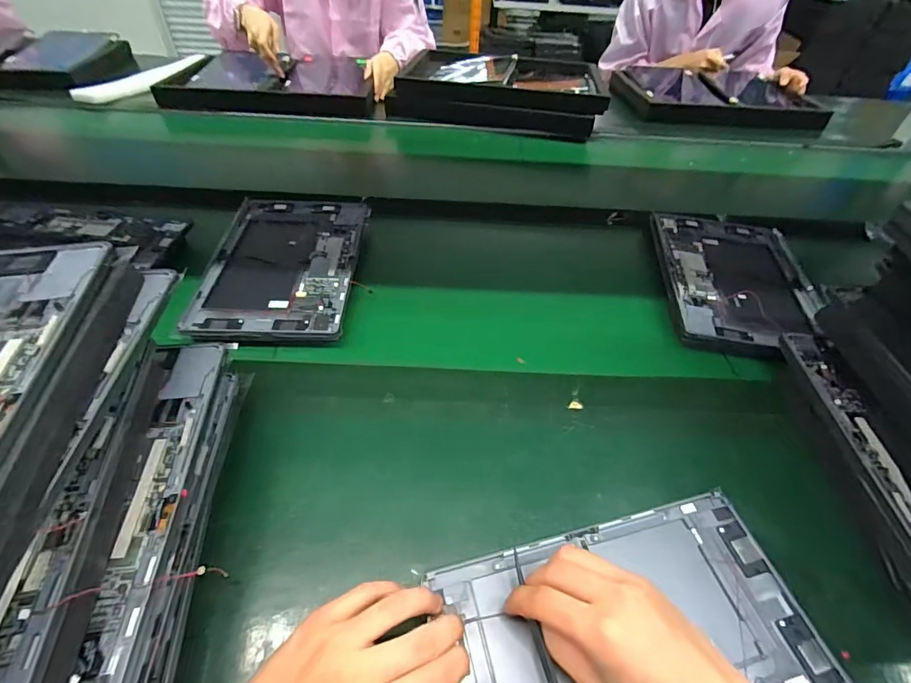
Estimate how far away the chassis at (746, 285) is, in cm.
55.5
